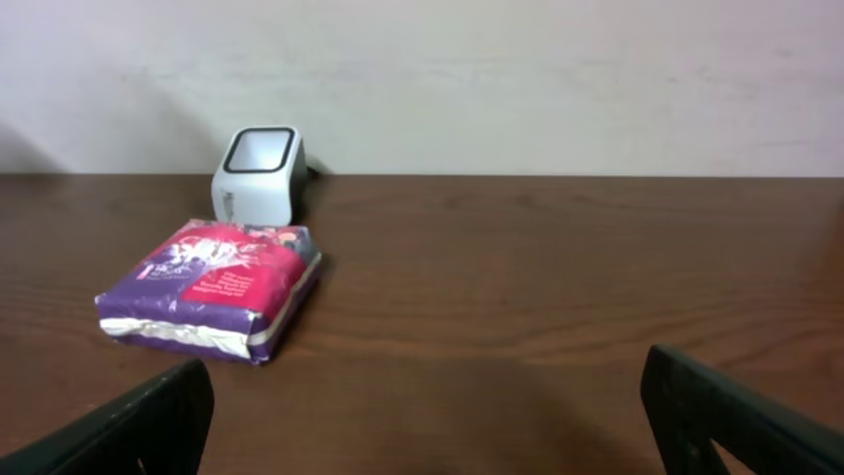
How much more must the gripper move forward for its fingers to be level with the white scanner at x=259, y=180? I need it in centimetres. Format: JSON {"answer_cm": 37}
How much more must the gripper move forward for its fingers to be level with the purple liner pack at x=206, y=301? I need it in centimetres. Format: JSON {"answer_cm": 18}
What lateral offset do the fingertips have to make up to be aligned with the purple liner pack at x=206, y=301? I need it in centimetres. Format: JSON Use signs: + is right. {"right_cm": -15}
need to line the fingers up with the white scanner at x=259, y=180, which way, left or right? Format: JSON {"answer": "left"}
